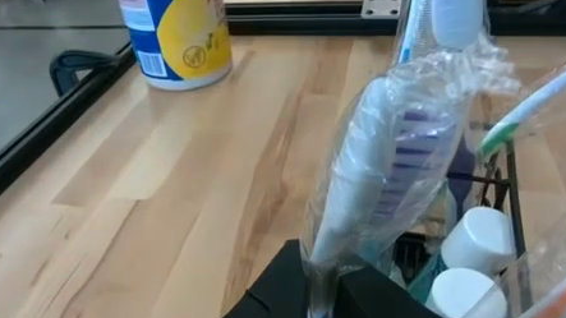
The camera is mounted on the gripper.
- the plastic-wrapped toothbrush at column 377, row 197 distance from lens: 8.6cm
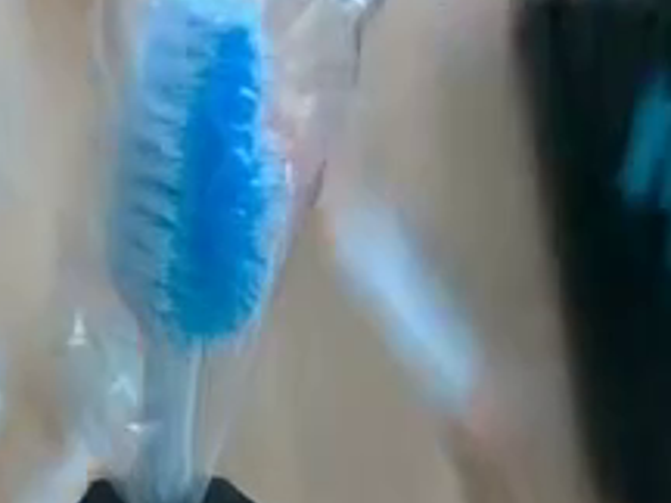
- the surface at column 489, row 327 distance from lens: 28.3cm
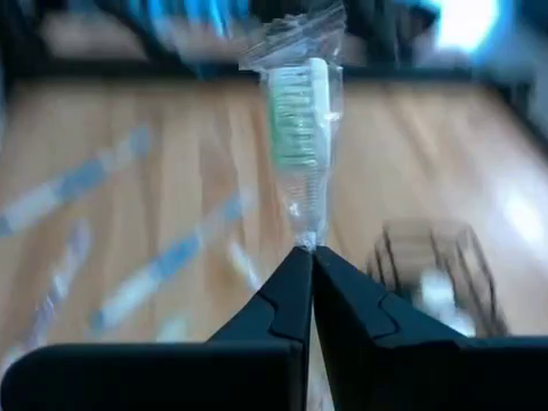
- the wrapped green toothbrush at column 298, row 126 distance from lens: 11.8cm
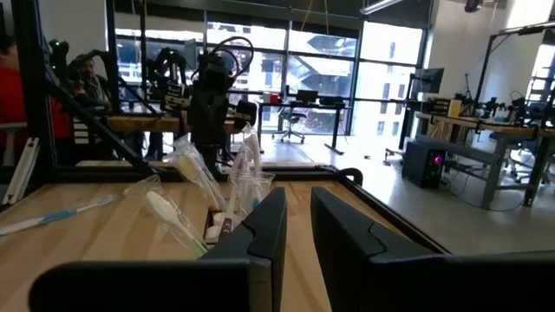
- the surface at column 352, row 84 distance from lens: 482.4cm
